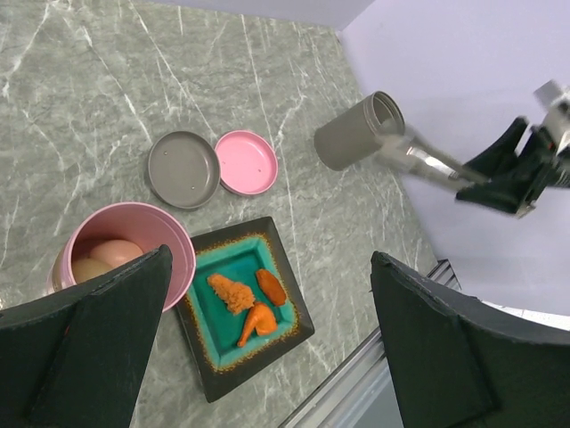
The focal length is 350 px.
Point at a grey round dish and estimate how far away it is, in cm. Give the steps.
Location: (183, 160)
Edges: (184, 131), (184, 209)
Size in pixels = 209 − 131 = 78 px
True size ≈ 11.3 cm
Depth = focal length × true size ÷ size in pixels = 350 × 11.3 ÷ 78 = 50.7 cm
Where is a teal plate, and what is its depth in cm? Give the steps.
Location: (232, 251)
Edges: (216, 231), (261, 368)
Size in pixels = √((261 − 216)² + (368 − 231)²) = 144 px
True size ≈ 20.6 cm
Depth = focal length × true size ÷ size in pixels = 350 × 20.6 ÷ 144 = 50.1 cm
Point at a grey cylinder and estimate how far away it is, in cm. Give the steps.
Location: (351, 137)
Edges: (319, 158), (397, 106)
Size in pixels = √((397 − 319)² + (158 − 106)²) = 94 px
True size ≈ 18.6 cm
Depth = focal length × true size ÷ size in pixels = 350 × 18.6 ÷ 94 = 69.3 cm
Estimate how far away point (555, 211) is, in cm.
76.2
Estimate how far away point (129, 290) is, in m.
0.11
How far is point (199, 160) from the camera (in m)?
0.53
